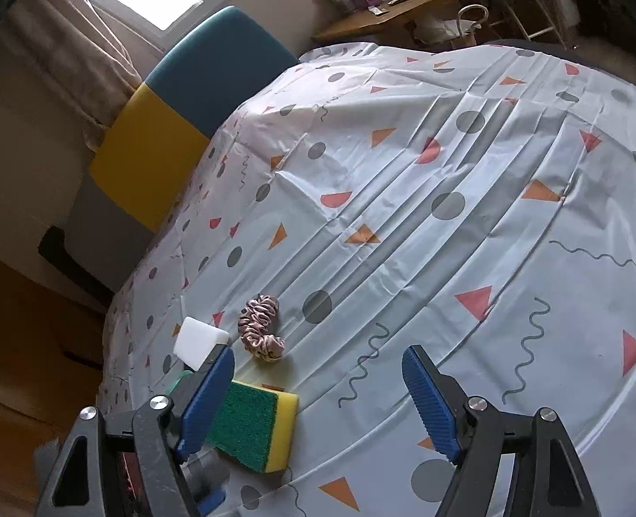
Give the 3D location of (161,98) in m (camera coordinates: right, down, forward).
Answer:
(-0.485, -0.508, 0.628)

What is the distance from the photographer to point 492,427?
0.054m

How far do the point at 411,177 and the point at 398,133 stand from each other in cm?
7.0

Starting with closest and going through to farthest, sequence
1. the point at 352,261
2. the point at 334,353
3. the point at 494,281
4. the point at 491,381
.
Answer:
1. the point at 491,381
2. the point at 494,281
3. the point at 334,353
4. the point at 352,261

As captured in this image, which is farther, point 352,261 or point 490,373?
point 352,261

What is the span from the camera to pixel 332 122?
330 millimetres

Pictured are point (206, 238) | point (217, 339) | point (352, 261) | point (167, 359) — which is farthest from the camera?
point (206, 238)

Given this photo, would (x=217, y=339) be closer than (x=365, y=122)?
Yes

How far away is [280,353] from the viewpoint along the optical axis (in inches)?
8.77

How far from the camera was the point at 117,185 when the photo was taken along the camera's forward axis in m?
0.716

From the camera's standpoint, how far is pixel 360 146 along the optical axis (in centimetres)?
29.7

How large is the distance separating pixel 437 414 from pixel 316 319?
0.534 feet

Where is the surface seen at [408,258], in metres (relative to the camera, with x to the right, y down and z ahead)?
(0.071, 0.000, 0.203)

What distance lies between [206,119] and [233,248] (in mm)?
578

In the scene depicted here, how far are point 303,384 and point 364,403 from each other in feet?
0.190

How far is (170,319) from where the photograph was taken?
0.403 meters

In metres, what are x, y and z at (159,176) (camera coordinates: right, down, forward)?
(-0.517, -0.277, 0.747)

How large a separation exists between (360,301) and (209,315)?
219 millimetres

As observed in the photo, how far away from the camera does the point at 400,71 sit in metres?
0.313

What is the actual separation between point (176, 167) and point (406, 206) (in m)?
0.787

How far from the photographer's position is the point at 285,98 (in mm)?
417

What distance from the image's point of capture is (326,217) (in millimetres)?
279
